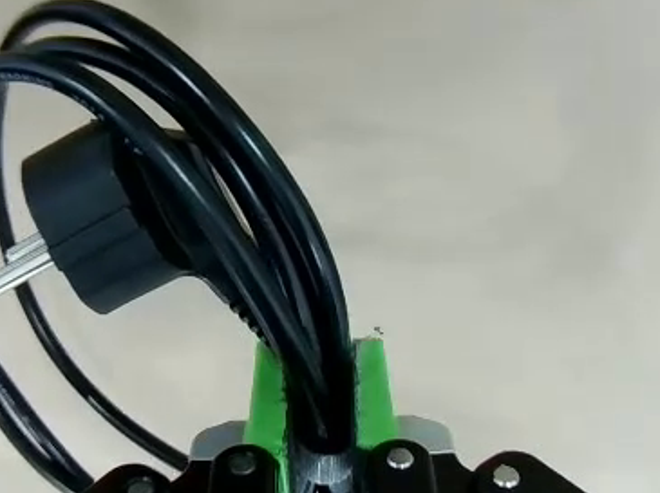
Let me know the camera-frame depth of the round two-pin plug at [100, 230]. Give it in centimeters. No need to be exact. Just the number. 13
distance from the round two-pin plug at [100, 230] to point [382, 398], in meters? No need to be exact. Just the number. 0.07
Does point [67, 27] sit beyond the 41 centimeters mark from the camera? No
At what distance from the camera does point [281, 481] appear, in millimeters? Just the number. 105
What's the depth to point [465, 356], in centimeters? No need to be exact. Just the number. 31
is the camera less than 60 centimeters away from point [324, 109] Yes
